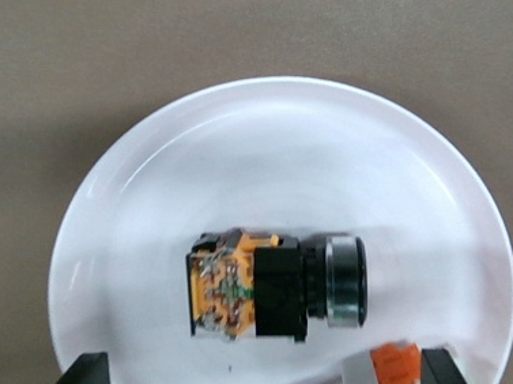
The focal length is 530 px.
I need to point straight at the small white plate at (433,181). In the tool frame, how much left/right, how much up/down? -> Move the gripper 2.6in right and 1.9in up.
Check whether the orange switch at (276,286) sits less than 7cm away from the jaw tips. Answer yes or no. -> Yes.
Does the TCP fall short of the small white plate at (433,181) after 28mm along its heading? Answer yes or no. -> Yes.
